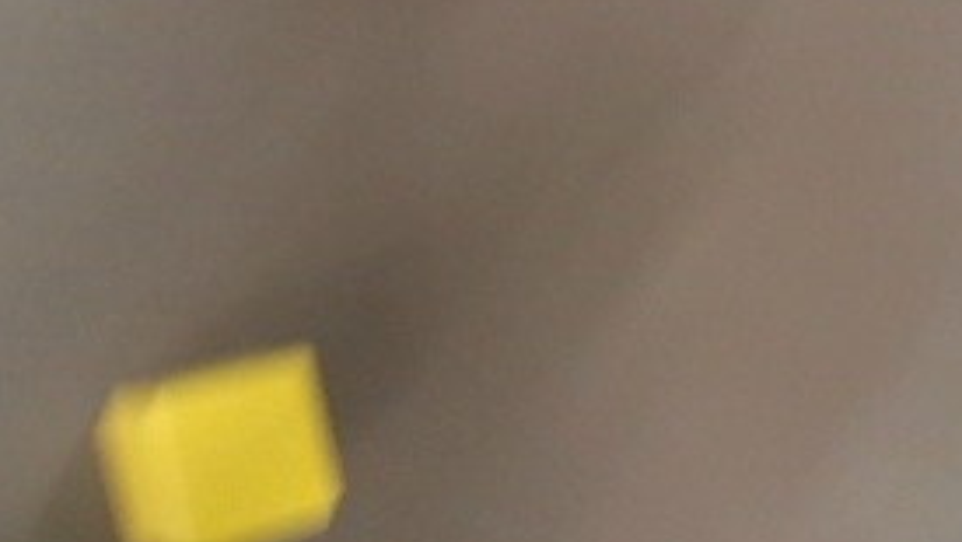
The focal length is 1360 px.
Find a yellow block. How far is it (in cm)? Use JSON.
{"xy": [218, 459], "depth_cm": 39.9}
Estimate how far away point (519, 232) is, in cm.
52.7
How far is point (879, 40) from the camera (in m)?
0.666
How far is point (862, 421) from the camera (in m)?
0.629
